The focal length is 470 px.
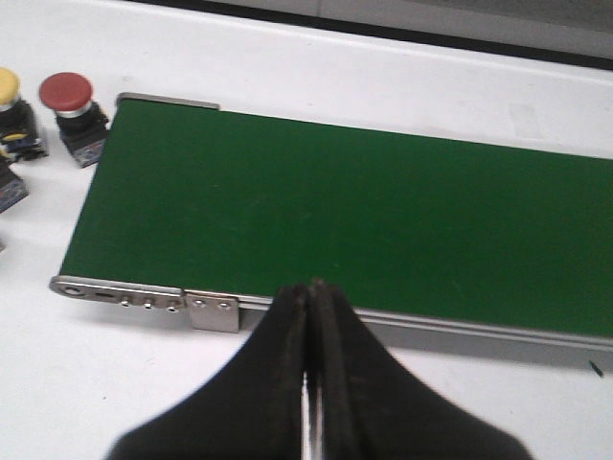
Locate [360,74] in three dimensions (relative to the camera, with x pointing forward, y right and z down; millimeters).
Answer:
(505, 57, -144)

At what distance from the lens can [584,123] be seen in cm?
50.5

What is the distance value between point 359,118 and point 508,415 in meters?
0.289

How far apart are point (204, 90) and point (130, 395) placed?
0.932 feet

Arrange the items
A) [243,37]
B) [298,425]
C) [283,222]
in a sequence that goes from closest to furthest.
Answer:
[298,425]
[283,222]
[243,37]

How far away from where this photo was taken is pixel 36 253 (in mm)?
362

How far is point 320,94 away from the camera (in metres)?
0.484

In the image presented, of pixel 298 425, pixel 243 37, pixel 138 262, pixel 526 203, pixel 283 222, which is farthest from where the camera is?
pixel 243 37

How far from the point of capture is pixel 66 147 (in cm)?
39.2

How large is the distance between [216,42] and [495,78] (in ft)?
1.011

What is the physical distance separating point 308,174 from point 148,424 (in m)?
0.290

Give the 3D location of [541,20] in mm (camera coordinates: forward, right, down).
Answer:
(501, 248, -199)

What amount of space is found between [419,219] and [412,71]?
0.242m

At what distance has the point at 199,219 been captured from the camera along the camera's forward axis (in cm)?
31.7

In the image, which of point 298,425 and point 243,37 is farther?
point 243,37

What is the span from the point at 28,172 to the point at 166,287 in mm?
199

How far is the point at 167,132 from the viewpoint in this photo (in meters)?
0.350

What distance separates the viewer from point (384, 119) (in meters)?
0.476

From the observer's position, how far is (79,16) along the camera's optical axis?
1.644 feet

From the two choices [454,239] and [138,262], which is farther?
[454,239]

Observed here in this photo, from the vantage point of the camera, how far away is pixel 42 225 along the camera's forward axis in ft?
1.227

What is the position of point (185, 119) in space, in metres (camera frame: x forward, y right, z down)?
(0.359, -0.093, -0.068)

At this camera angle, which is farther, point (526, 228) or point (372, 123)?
point (372, 123)
